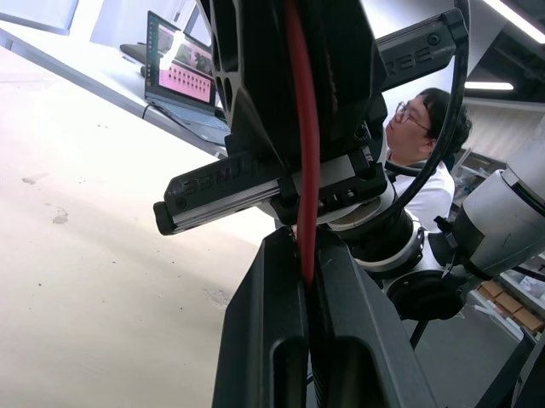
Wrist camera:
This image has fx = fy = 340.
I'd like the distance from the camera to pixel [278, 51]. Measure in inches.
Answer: The depth is 2.5 inches.
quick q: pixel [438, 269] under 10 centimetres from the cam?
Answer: No
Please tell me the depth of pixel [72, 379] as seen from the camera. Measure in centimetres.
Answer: Maybe 16.7 centimetres.
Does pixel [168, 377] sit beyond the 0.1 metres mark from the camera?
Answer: Yes
